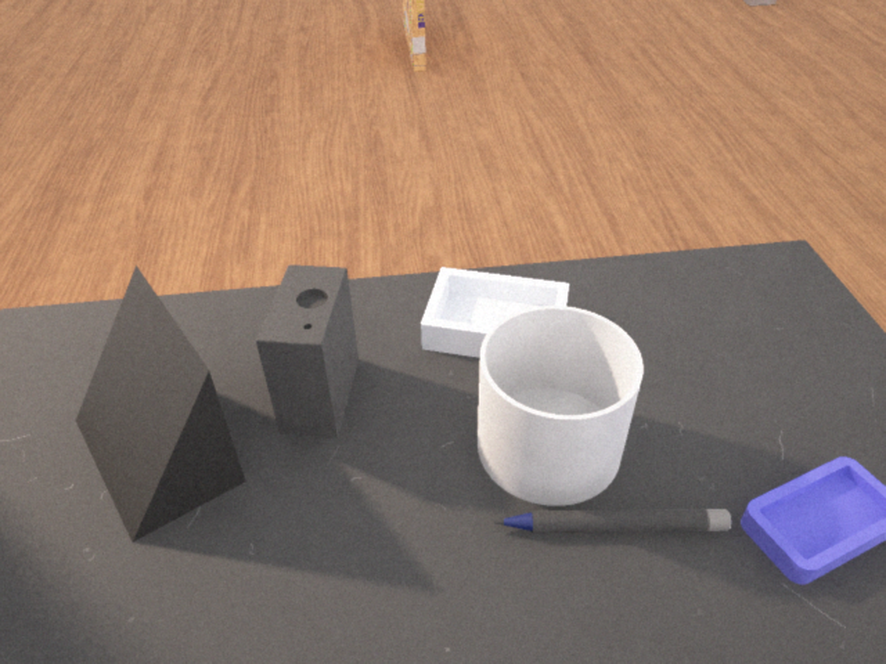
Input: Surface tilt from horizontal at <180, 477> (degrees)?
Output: 90
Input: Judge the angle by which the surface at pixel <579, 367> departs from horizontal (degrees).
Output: 90
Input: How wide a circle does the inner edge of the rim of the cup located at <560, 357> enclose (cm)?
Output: 8
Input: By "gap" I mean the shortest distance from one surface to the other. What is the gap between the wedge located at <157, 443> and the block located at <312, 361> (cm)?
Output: 3
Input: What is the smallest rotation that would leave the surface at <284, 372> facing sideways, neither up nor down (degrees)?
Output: 0
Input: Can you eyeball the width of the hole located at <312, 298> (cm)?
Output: 2
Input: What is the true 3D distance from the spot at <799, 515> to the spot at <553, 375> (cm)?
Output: 16
